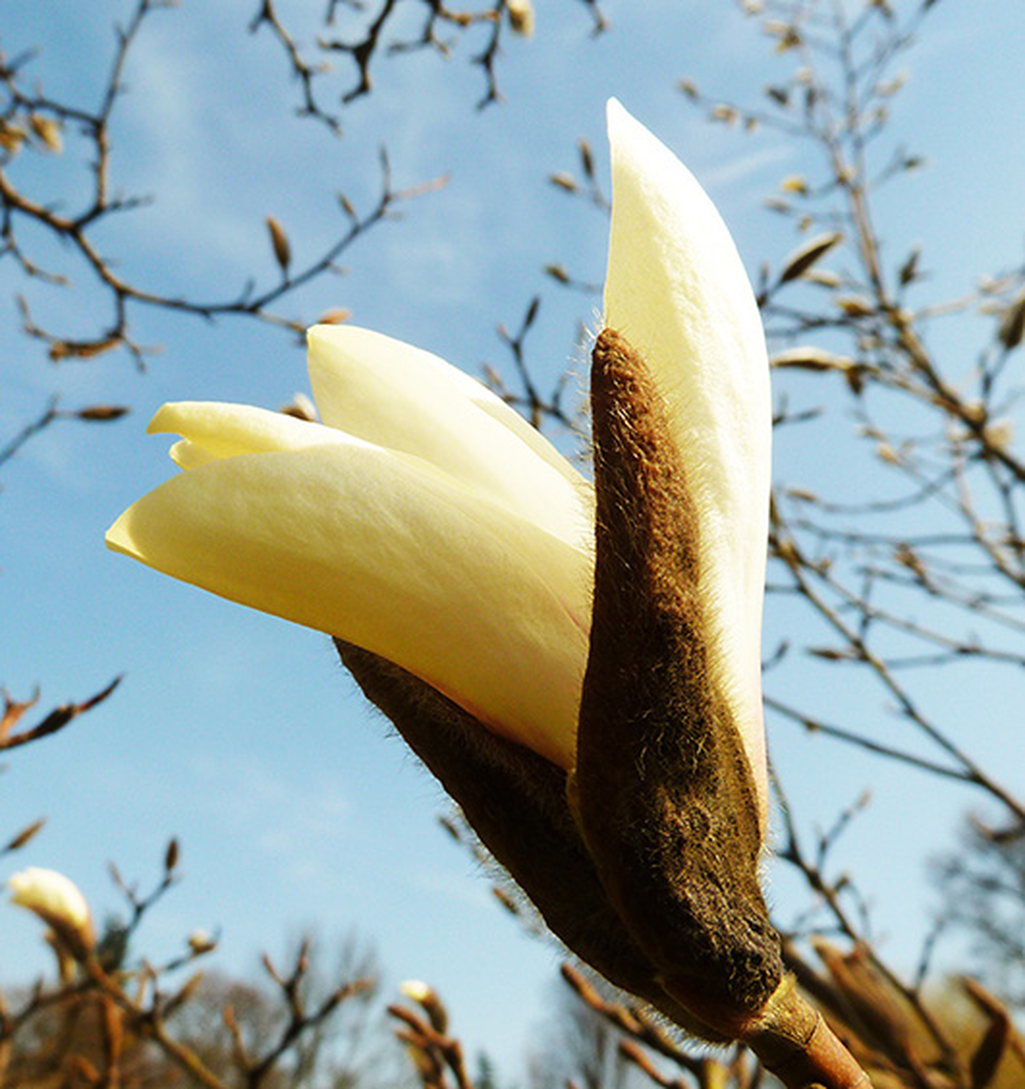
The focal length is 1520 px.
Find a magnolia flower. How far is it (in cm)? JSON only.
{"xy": [549, 597], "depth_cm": 10.1}
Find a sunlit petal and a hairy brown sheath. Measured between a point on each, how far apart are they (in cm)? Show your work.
Sunlit petal: pixel (697, 387), depth ≈ 10.2 cm
Hairy brown sheath: pixel (663, 725), depth ≈ 9.6 cm
Offset in the image plane ≈ 2.2 cm
Depth offset = 10.2 - 9.6 = 0.6 cm
Distance = sqrt(offset in the image plane^2 + depth offset^2) = sqrt(2.2^2 + 0.6^2) = 2.3 cm
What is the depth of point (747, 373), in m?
0.105
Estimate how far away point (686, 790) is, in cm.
9.8
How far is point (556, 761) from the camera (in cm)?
10.3
